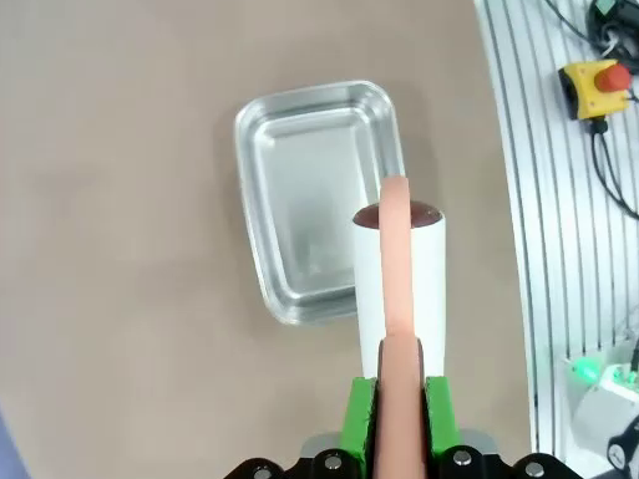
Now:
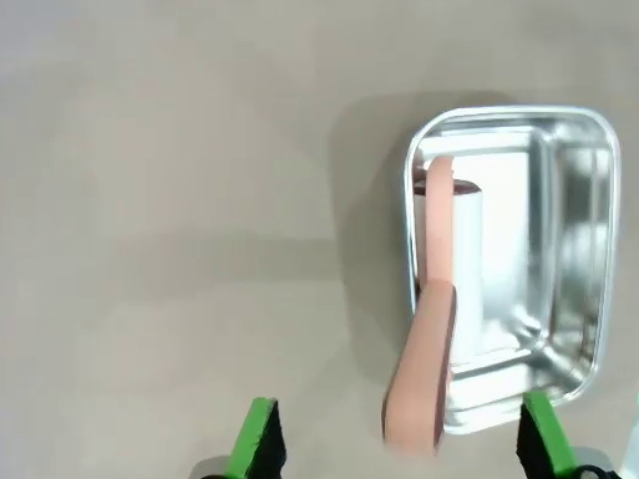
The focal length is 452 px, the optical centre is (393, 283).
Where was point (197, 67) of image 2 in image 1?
[140, 102]
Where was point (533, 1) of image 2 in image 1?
[350, 27]
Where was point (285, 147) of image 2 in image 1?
[191, 144]
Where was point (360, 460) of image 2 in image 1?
[260, 376]
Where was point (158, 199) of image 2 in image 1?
[119, 181]
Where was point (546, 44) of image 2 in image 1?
[362, 53]
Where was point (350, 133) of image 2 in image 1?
[229, 131]
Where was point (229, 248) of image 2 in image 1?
[160, 209]
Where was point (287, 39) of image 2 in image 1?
[189, 79]
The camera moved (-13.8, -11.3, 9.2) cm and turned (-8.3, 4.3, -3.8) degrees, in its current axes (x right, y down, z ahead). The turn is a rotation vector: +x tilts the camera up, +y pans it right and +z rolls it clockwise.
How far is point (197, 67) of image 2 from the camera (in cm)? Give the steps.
In image 1: (140, 102)
Lens distortion: too large to triangulate
Estimated depth ≈ 20.8 cm
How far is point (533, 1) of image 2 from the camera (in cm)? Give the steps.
In image 1: (350, 27)
Lens distortion: too large to triangulate
Estimated depth ≈ 24.0 cm
